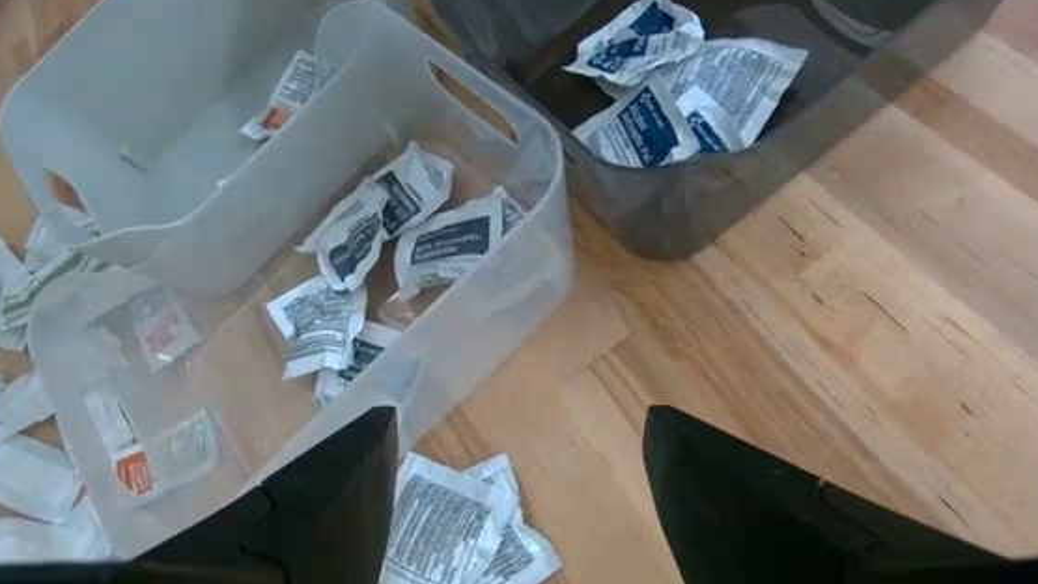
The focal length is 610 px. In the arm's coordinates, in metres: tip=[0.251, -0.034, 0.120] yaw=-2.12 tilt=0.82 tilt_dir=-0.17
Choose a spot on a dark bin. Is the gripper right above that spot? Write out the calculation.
Dark bin: at (686, 204)
Spot straight below the gripper: (635, 505)
Error right in the picture ≈ 0.032 m
Error up in the picture ≈ 0.093 m
Picture right, in the arm's axes = (cos(yaw), sin(yaw)) = (cos(-2.12), sin(-2.12)) = (-0.522, -0.853)
Picture up, in the arm's axes = (-sin(yaw), cos(yaw)) = (0.853, -0.522)
Move = error right × picture right + error up × picture up = 0.032 × (-0.522, -0.853) + 0.093 × (0.853, -0.522) = (0.063, -0.076) m
Goal = tip + move = (0.251, -0.034) + (0.063, -0.076) = (0.314, -0.110) m
Length of the move = √(0.063² + (-0.076)²) = 0.099 m
Lined up (within 0.02 m)? 0.099 ≥ 0.02, so no
